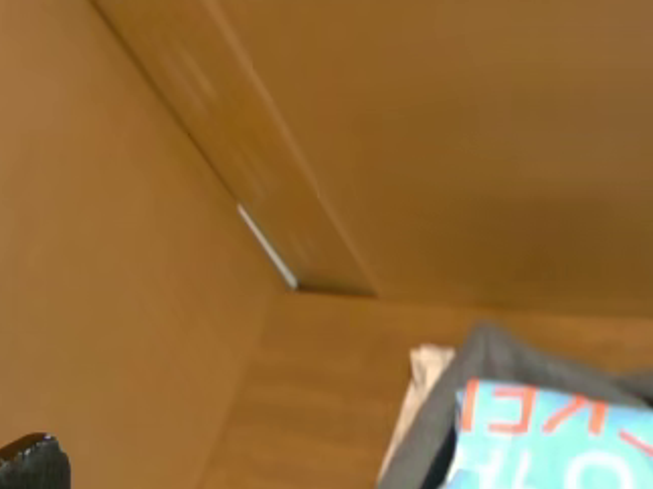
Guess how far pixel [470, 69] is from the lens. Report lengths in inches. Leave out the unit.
15.7
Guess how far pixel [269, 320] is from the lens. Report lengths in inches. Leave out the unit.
28.2
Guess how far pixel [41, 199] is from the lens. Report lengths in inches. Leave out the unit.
18.2
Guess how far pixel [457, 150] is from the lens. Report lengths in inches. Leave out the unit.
18.1
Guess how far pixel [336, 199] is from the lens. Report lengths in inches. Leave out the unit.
22.1
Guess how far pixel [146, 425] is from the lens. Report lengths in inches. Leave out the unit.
22.4
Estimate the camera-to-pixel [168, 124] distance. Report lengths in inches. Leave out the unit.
21.9
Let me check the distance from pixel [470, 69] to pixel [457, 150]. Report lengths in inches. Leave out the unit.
2.9
